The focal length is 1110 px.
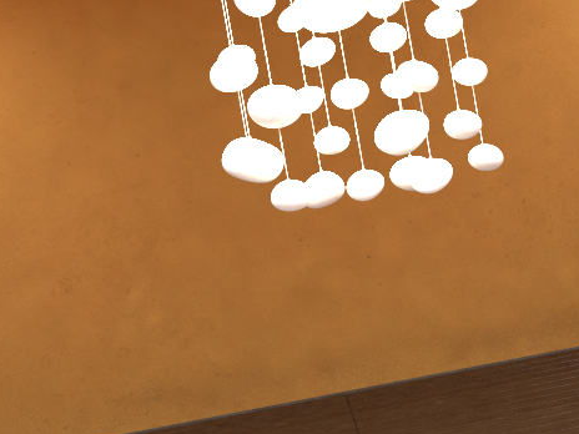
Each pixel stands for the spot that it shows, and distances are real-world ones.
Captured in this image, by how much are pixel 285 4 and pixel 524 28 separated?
1.56 meters

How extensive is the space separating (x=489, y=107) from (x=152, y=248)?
2.34 metres

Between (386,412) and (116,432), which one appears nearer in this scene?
(386,412)

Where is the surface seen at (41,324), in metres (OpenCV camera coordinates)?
(-1.55, 0.68, 7.12)

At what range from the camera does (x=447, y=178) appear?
2.04 metres

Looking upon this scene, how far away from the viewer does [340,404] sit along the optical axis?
268 inches

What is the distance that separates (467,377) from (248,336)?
4.62ft

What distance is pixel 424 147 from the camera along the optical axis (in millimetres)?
7092

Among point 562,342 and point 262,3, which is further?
point 562,342

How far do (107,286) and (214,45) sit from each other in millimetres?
1667

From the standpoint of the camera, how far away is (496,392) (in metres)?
6.40

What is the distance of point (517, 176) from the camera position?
712 cm

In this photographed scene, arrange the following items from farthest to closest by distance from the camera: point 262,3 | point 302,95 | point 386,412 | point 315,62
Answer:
point 386,412 > point 302,95 > point 315,62 > point 262,3

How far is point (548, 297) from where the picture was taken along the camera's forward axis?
23.5 feet

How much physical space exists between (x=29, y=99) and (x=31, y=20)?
0.49 m

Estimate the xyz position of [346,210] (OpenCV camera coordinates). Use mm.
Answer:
(367, -45, 7107)

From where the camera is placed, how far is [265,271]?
712 cm

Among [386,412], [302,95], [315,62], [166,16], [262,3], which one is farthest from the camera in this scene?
[166,16]

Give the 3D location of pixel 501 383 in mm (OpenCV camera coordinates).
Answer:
(1258, 988, 6574)

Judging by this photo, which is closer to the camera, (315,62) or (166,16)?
(315,62)

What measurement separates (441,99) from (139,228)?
2.10 meters

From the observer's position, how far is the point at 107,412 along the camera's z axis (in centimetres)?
716

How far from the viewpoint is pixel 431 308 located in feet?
23.5
